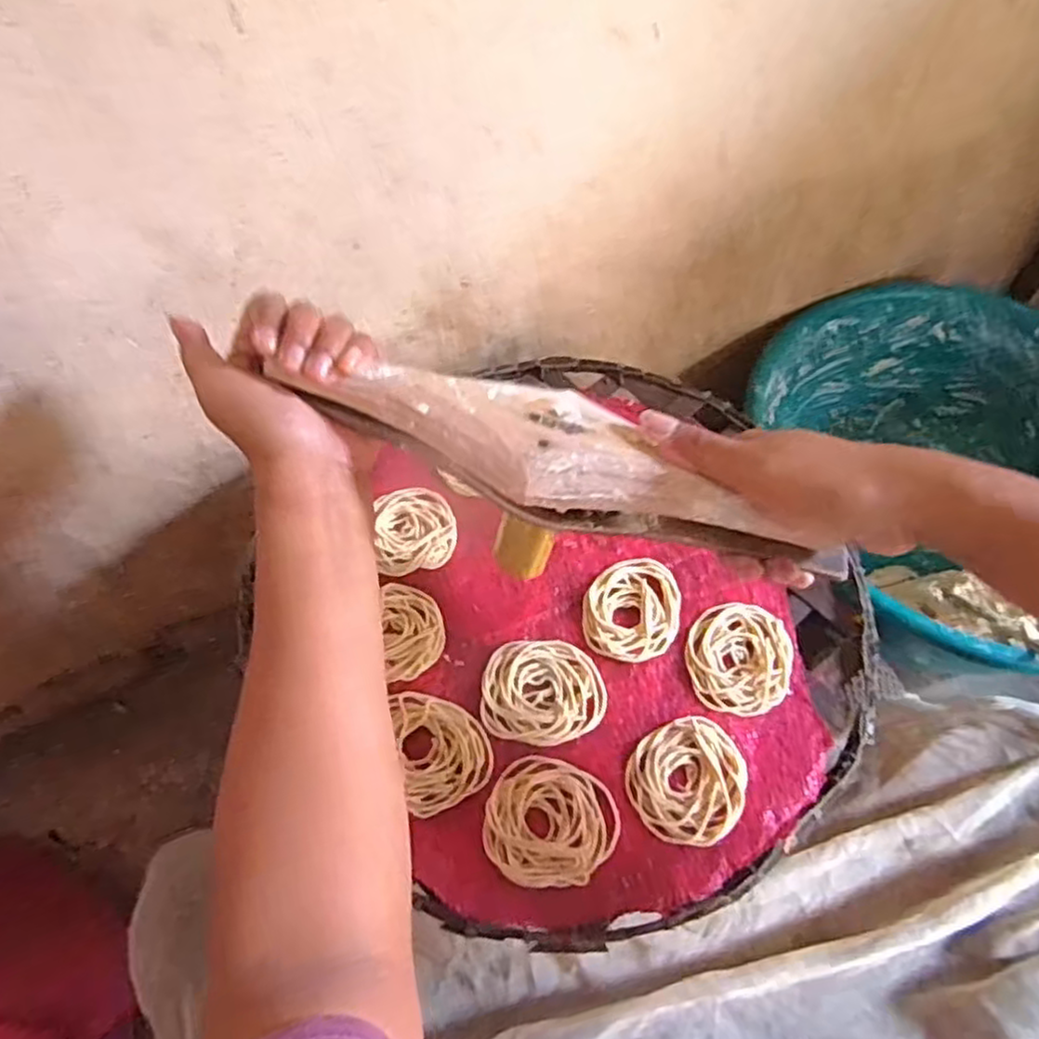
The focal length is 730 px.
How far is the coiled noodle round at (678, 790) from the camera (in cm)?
43.2
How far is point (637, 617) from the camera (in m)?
0.486
